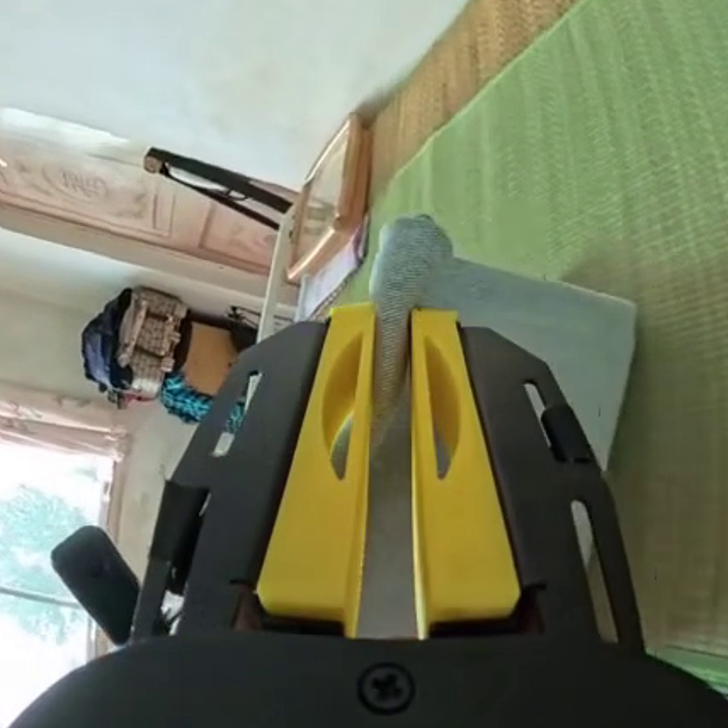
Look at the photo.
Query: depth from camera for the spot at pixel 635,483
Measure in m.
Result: 0.42
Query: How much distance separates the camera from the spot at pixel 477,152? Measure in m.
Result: 0.81
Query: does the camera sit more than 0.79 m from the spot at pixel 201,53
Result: yep
